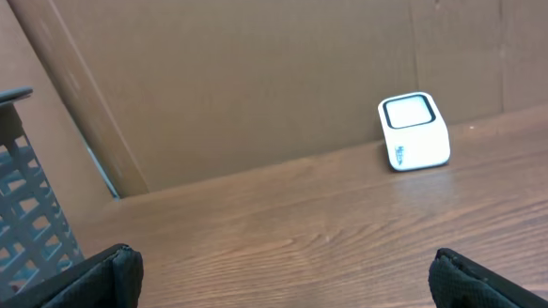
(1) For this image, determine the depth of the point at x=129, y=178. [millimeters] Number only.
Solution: 783
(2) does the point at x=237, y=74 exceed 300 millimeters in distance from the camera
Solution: Yes.
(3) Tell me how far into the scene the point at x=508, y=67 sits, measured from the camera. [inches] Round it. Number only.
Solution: 21
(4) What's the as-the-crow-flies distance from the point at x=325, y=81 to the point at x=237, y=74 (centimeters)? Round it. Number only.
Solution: 17
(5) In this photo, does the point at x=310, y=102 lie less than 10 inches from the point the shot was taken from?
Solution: No.
